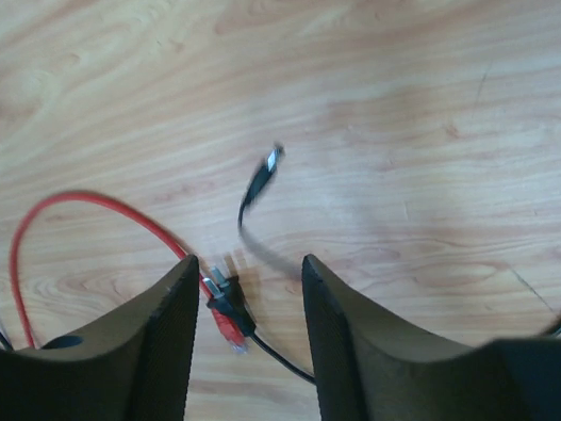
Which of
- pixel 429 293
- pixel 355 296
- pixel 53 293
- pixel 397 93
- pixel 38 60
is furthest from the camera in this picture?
pixel 53 293

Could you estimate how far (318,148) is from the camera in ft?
0.82

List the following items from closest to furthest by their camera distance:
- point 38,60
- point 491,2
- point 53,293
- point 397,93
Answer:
point 491,2 < point 397,93 < point 38,60 < point 53,293

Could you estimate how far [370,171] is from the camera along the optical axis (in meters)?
0.24

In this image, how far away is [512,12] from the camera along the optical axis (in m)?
0.19

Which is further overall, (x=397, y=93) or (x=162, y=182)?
(x=162, y=182)

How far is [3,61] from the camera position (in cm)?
31.7

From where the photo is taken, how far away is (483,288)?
243 mm

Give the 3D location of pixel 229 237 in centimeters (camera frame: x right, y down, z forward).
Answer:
(-3.7, 1.9, 29.6)

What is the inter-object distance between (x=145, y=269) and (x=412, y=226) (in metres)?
0.22

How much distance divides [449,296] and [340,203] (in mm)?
85

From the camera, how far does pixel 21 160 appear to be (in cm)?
35.0

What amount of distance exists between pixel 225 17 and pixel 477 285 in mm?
215

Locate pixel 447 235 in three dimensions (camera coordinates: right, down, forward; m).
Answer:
(0.094, 0.014, 0.240)

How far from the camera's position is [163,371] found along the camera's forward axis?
90 millimetres

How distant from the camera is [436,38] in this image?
0.21m

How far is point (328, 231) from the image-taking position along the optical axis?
0.27m

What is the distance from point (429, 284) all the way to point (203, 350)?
0.642 ft

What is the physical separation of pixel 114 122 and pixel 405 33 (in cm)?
20.7

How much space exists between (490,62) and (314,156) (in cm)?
10.2

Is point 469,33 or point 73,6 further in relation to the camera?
point 73,6

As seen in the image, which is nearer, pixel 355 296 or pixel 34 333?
pixel 355 296

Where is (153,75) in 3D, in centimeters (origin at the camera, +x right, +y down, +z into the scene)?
(-8.6, -9.2, 27.3)
